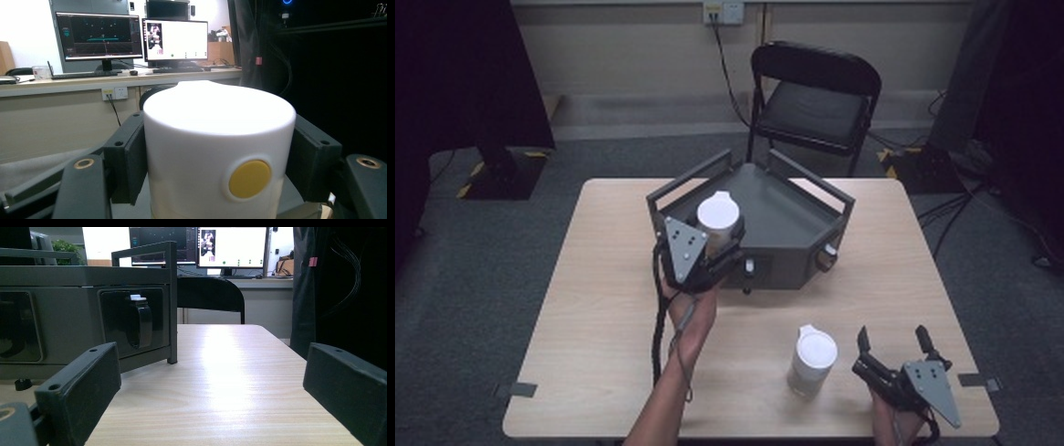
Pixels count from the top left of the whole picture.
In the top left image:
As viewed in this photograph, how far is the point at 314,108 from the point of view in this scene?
135.4 centimetres

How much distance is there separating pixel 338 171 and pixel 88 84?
4.810ft

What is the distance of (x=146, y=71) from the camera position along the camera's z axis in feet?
5.54

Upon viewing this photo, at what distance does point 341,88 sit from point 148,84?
49.95 inches

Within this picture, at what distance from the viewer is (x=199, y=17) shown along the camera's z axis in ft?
12.77

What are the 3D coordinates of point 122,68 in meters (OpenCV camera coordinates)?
(-0.652, -0.380, 1.847)

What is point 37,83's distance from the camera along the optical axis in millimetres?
1205

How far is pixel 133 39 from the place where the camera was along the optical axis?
167.3cm

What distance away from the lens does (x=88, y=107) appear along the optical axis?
1.36m

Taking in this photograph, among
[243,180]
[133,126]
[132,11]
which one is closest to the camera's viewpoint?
[243,180]

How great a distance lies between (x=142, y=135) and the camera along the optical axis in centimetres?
8.2

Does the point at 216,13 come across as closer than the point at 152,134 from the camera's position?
No

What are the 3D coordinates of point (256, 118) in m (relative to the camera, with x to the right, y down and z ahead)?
(0.021, 0.003, 0.064)

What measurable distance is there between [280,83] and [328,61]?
32.2cm

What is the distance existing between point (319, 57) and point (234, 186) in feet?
4.84

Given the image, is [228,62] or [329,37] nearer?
[329,37]

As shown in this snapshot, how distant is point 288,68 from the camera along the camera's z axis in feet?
4.62

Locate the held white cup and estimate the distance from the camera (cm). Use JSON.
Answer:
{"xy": [218, 154], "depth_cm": 5.7}
